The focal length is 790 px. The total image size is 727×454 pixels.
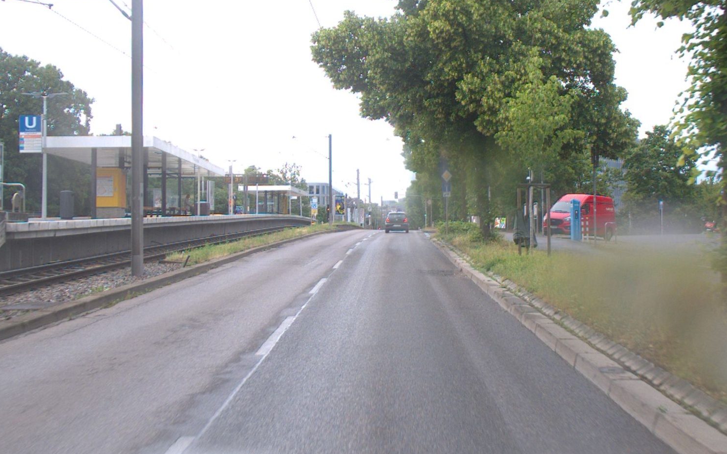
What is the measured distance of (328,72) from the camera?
28.4 meters

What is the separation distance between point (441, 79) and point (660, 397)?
2198 cm

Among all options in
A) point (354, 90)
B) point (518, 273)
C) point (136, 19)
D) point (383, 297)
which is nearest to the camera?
point (383, 297)

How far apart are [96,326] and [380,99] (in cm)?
2354

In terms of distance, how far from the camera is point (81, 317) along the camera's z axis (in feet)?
37.3

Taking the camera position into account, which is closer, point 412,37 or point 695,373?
point 695,373

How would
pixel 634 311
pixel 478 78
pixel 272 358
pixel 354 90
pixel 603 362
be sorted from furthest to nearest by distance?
1. pixel 354 90
2. pixel 478 78
3. pixel 634 311
4. pixel 272 358
5. pixel 603 362

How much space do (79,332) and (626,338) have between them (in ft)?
21.5

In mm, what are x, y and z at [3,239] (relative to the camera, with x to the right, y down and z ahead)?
(-8386, 265, 18778)

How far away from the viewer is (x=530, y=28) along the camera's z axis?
26.4m

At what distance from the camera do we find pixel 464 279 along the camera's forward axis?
17.2 m

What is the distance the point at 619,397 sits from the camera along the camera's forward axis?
648 centimetres

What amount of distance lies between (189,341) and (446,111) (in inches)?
764

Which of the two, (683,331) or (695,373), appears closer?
(695,373)

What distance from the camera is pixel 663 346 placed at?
7280 mm

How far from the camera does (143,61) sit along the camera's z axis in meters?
17.8

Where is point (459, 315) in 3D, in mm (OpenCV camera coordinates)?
(1395, 1227, 11521)

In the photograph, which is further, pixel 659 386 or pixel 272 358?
pixel 272 358

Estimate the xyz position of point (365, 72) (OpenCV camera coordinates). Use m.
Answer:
(0.06, -5.27, 28.01)

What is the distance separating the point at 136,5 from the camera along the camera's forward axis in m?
17.7

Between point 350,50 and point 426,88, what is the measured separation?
2986 millimetres

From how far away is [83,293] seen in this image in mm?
13559

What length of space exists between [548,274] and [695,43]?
20.9ft
